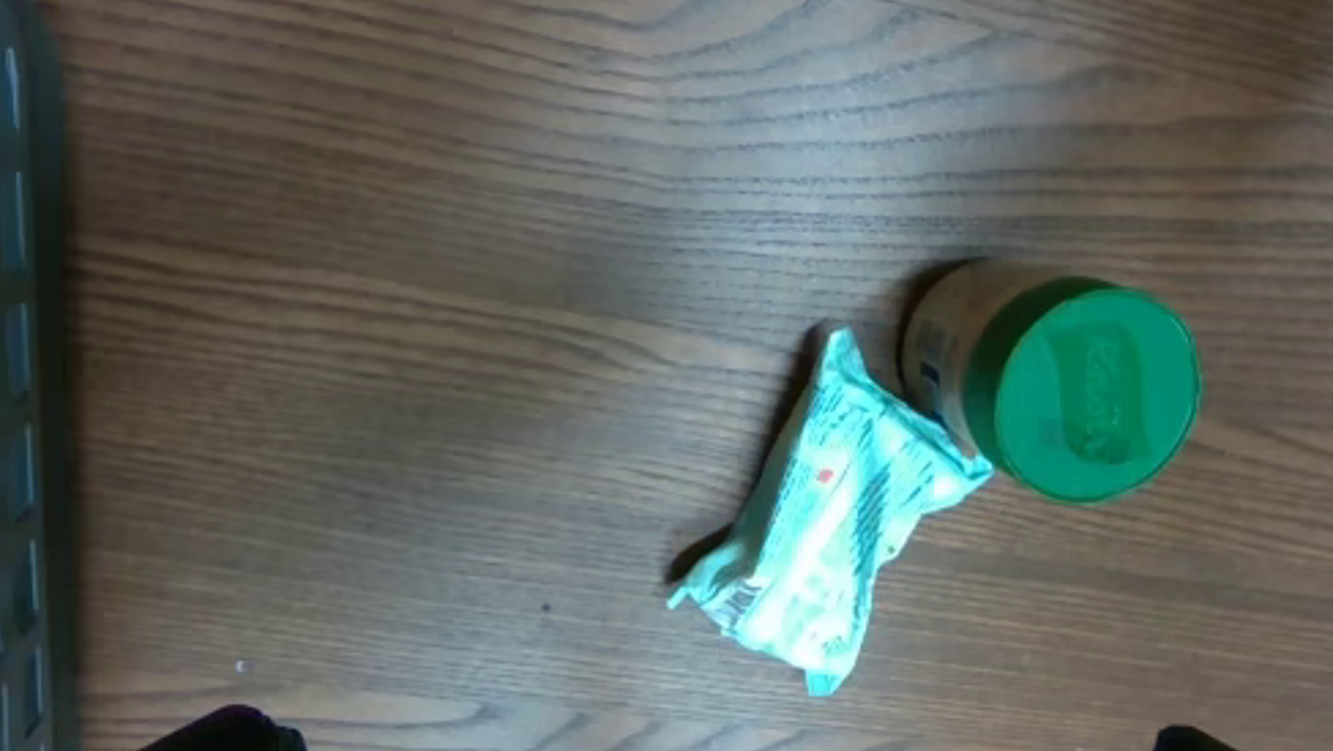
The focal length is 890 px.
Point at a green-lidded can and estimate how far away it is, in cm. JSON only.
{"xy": [1053, 367], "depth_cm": 25.4}
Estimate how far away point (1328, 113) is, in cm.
32.9
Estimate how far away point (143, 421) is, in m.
0.307
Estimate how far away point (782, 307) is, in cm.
32.4
